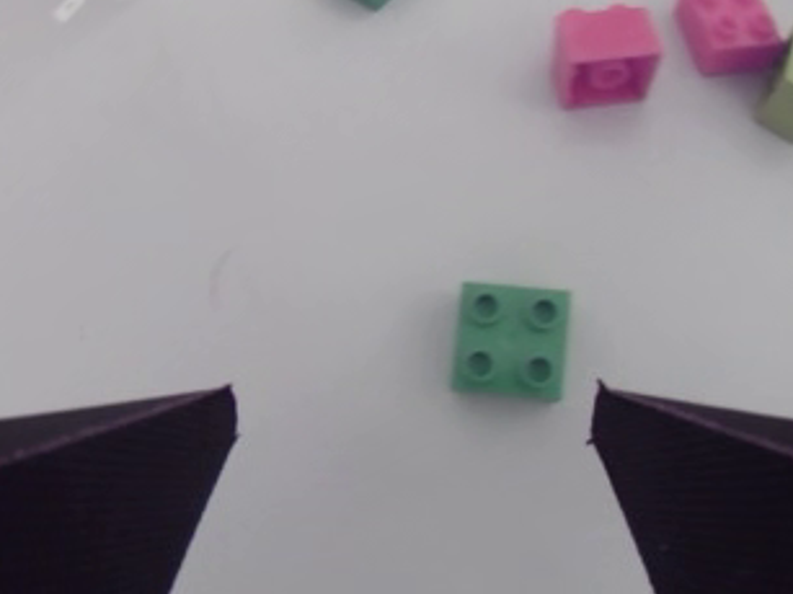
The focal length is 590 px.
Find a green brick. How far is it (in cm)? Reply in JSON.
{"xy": [515, 318], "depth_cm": 15.9}
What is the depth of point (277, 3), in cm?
22.8
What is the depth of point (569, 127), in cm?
19.4
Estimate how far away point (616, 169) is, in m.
0.188
